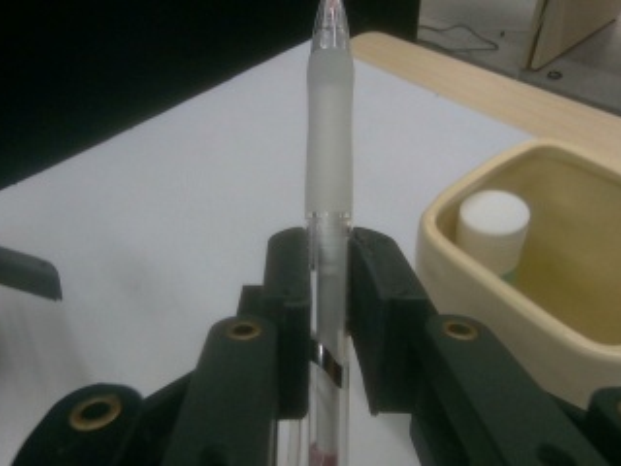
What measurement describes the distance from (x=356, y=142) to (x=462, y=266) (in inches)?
9.89

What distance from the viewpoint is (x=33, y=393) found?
0.820 feet

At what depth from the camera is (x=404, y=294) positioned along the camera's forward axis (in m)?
0.071

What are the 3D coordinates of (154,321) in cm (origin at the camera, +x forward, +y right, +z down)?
(27.6, -10.4, 5.9)

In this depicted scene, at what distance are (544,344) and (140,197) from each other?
327 millimetres

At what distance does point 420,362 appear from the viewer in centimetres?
6.9

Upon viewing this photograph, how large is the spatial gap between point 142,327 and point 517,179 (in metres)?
0.236

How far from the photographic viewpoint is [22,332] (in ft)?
0.919

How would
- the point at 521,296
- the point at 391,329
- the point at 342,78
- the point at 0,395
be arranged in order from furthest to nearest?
the point at 0,395
the point at 521,296
the point at 342,78
the point at 391,329

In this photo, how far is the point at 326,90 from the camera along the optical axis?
0.090 metres

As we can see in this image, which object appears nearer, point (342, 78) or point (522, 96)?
point (342, 78)

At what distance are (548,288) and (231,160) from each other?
0.270 m

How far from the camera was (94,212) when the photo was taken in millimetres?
356

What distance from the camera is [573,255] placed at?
0.662ft

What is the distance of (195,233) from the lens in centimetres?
32.6

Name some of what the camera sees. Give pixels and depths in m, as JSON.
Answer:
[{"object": "white cylinder", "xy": [491, 220], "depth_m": 0.165}, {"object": "frosted grip", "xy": [326, 146], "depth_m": 0.088}, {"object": "cup", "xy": [501, 311], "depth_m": 0.139}]

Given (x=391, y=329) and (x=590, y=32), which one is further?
(x=590, y=32)

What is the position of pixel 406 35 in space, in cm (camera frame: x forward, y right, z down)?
(131.5, 29.6, -61.0)
